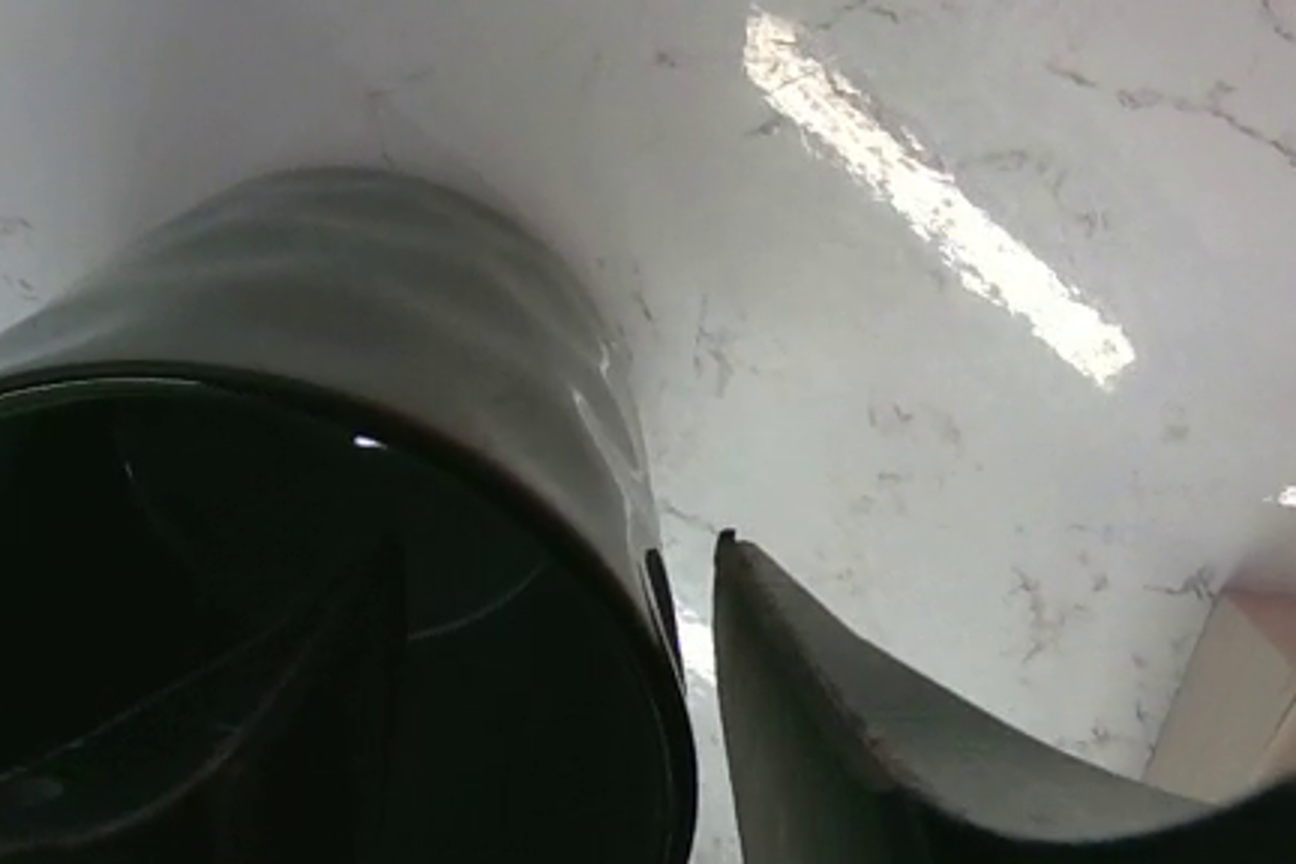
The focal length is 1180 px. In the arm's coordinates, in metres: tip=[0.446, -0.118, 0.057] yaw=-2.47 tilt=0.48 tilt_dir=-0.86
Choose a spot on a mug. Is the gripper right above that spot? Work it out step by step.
Mug: pixel (310, 460)
Where the gripper would land: (566, 431)
Gap right in the picture ≈ -0.040 m
Gap up in the picture ≈ -0.002 m
Picture right, in the arm's axes = (cos(yaw), sin(yaw)) = (cos(-2.47), sin(-2.47)) = (-0.783, -0.622)
Picture up, in the arm's axes = (-sin(yaw), cos(yaw)) = (0.622, -0.783)
Move = gap right * picture right + gap up * picture up = -0.040 * (-0.783, -0.622) + (-0.002) * (0.622, -0.783) = (0.030, 0.026) m
Target = tip + move = (0.446, -0.118) + (0.030, 0.026) = (0.476, -0.092) m
Distance to move = sqrt(0.030^2 + 0.026^2) = 0.040 m
Lined up (within 0.02 m)? 0.040 >= 0.02, so no
